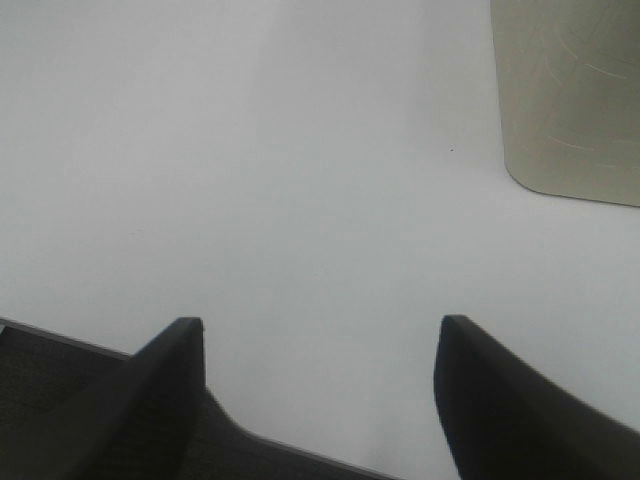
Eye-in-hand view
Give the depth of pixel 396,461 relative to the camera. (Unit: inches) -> ~12.0 in
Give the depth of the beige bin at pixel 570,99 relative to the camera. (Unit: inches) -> ~13.7 in
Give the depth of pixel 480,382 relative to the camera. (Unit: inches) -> ~3.7 in
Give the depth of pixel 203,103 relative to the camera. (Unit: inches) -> ~18.3 in
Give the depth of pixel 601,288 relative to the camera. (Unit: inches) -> ~14.8 in
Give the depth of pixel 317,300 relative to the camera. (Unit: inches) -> ~14.2 in
